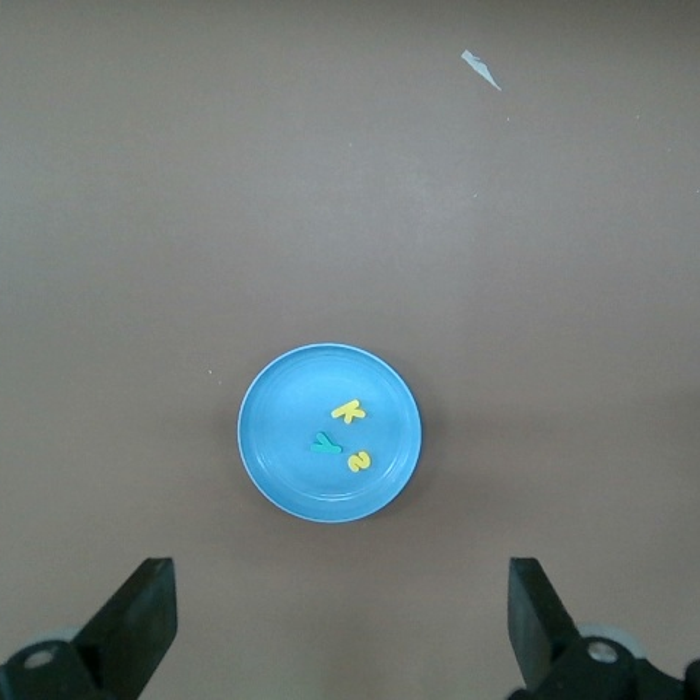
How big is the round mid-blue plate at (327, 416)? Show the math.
Actual size ~ 19.8 cm
Edges: (238, 433), (420, 433)
Size in pixels = 420 - 238 = 182 px
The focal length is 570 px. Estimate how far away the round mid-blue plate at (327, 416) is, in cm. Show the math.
Distance = focal length * actual size / size in pixels = 570 * 19.8 / 182 = 62.0 cm
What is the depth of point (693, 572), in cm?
64.0
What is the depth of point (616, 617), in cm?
64.9
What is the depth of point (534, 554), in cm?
64.3
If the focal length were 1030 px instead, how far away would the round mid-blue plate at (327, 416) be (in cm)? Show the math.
Distance = focal length * actual size / size in pixels = 1030 * 19.8 / 182 = 112.1 cm
